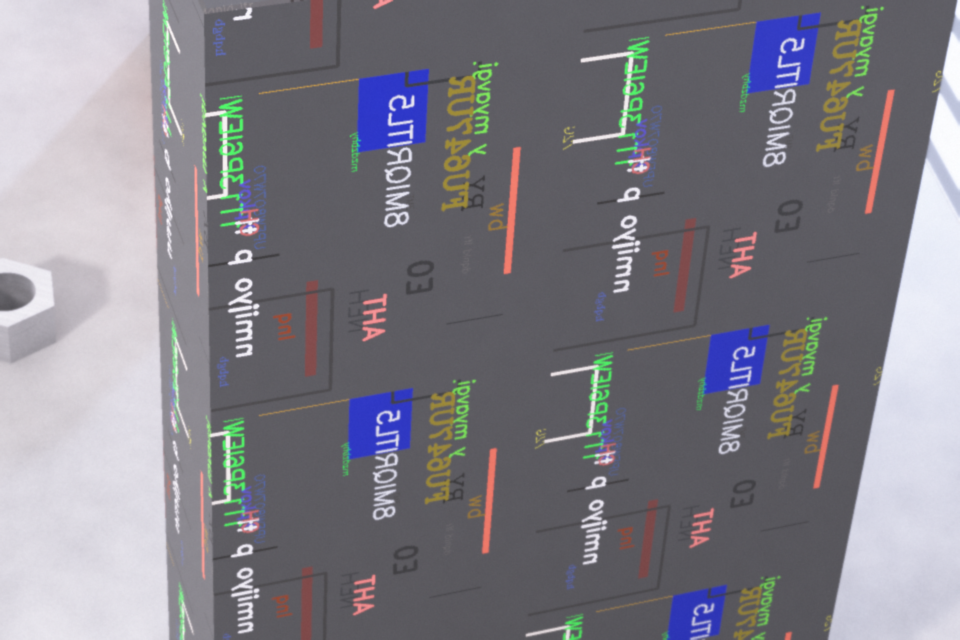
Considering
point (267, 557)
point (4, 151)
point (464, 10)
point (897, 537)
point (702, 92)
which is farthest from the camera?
point (4, 151)

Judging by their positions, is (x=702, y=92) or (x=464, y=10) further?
(x=702, y=92)

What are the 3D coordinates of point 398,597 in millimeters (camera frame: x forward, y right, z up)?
(712, -22, -75)

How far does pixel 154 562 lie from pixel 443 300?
228 mm

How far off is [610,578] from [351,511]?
3.48 inches

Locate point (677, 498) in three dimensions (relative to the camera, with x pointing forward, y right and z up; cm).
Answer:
(72.2, 5.4, -4.9)

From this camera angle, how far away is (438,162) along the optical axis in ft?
2.031

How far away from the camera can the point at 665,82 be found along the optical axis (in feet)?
2.052

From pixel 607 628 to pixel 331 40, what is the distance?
0.230 meters

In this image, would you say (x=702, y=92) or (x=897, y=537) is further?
(x=897, y=537)

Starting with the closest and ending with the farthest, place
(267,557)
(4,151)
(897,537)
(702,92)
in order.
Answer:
1. (702,92)
2. (267,557)
3. (897,537)
4. (4,151)

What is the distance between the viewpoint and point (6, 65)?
104.0cm

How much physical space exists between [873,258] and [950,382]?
25.0 cm

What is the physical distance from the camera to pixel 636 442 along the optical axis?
2.304 ft

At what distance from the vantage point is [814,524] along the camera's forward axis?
748mm

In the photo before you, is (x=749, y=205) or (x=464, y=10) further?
(x=749, y=205)

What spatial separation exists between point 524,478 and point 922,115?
0.141m

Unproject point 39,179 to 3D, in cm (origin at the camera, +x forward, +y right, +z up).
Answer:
(98.5, -16.4, 5.2)

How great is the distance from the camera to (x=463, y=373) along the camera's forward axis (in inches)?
26.21

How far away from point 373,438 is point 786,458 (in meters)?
0.124

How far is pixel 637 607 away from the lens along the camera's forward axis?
74.6 centimetres

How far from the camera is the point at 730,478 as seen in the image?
2.374ft

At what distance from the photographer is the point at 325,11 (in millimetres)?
581
